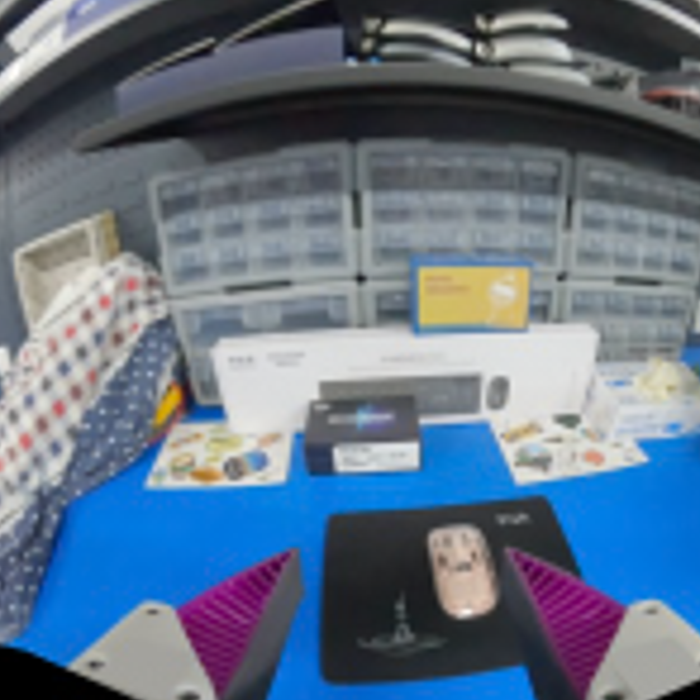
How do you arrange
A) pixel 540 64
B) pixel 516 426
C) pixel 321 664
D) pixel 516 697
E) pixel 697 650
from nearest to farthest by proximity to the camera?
pixel 697 650 < pixel 516 697 < pixel 321 664 < pixel 540 64 < pixel 516 426

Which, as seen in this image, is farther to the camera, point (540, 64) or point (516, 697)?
point (540, 64)

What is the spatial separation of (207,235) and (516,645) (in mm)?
610

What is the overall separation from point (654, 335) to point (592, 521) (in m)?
0.39

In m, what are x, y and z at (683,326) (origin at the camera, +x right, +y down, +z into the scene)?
(0.584, -0.061, 0.564)

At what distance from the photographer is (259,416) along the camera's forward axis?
0.59 metres

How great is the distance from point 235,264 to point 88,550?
0.44 m

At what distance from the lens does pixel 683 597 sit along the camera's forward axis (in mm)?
260

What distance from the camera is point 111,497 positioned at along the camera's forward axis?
19.80 inches

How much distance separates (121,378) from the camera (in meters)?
0.55

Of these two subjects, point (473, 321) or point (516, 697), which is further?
point (473, 321)

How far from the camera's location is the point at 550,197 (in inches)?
19.50

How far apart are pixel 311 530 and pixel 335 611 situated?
112 millimetres

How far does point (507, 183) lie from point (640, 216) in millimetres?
226

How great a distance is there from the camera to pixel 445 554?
1.187 feet

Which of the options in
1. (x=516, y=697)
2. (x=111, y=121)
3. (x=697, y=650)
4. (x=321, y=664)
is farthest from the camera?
(x=111, y=121)

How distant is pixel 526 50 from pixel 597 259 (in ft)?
1.07

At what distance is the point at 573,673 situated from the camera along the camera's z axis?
61mm

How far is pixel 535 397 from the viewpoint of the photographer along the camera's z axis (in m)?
0.56

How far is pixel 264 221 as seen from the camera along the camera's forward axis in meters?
0.54

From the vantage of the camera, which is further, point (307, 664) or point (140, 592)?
point (140, 592)

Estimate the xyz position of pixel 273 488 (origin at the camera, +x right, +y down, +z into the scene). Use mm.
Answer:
(-100, 172, 503)

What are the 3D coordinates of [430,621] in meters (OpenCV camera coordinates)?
(0.068, 0.243, 0.313)
